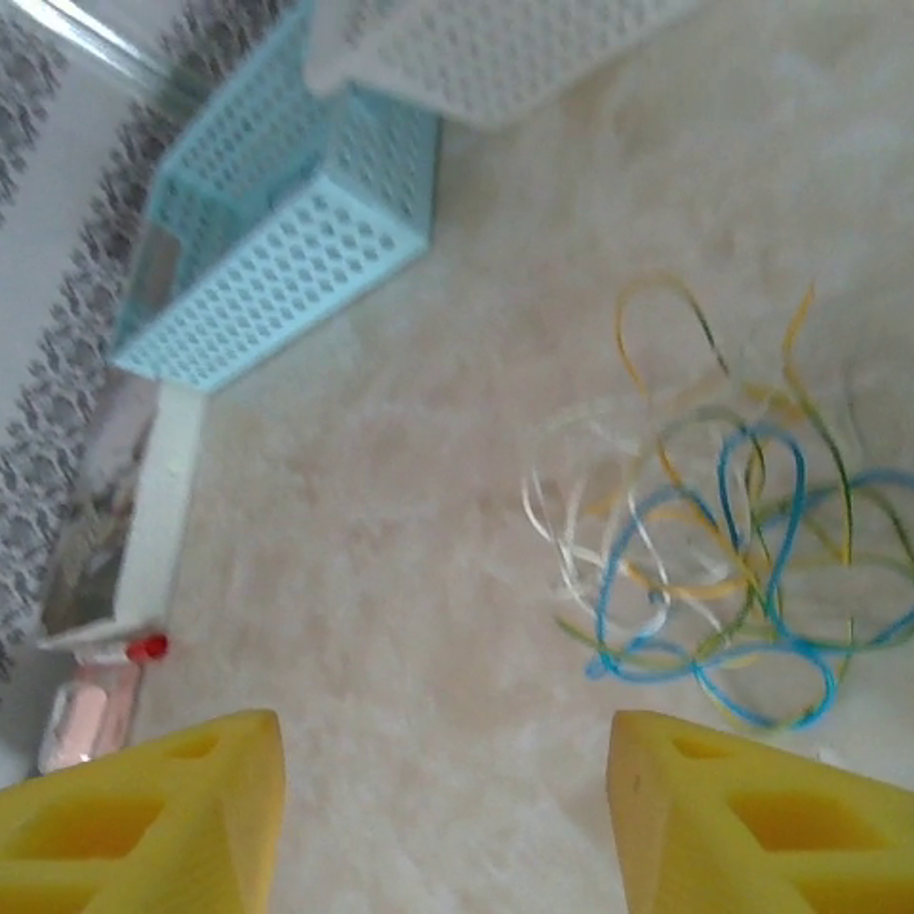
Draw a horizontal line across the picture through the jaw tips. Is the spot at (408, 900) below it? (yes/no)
yes
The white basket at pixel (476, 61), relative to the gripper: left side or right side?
right
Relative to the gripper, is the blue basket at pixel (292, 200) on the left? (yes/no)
yes
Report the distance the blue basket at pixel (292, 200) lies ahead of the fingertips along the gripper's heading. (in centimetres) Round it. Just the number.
35
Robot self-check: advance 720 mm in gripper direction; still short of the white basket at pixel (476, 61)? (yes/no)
no
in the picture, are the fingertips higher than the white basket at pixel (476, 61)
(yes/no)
no
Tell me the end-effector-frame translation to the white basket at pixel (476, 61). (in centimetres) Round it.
right 2 / up 9 / forward 34
